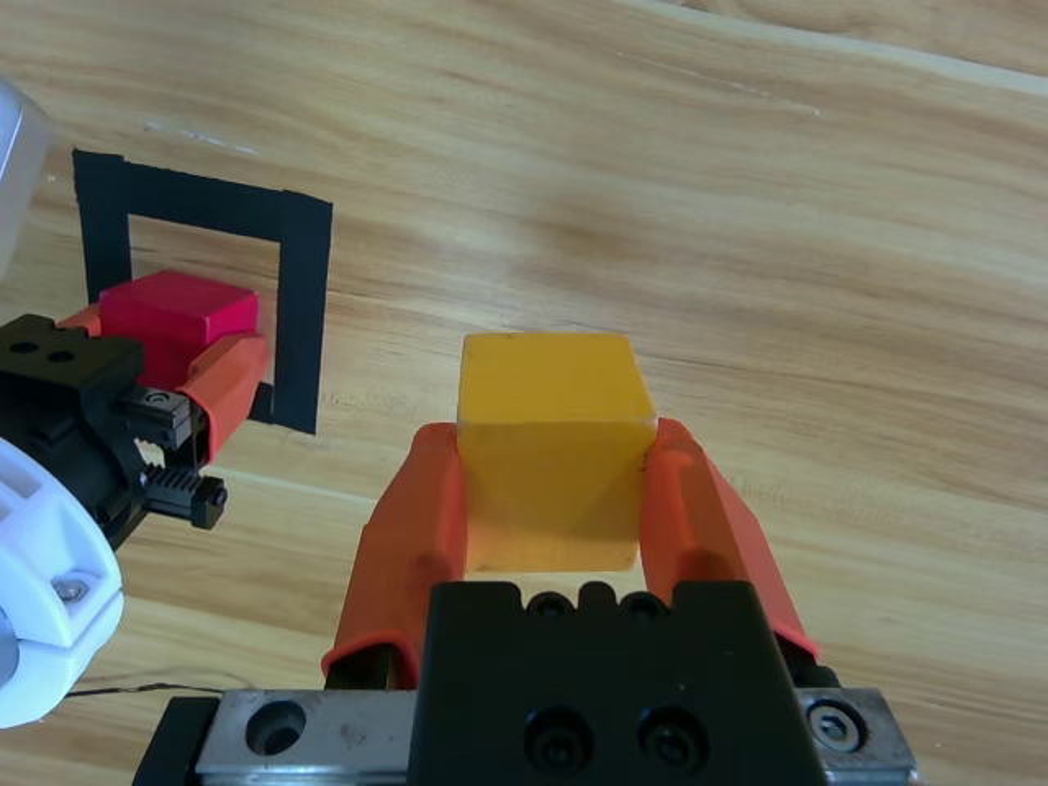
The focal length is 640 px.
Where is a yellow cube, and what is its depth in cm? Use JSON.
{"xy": [559, 426], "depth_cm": 12.7}
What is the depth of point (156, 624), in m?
0.342
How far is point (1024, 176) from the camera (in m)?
0.225
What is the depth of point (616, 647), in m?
0.073
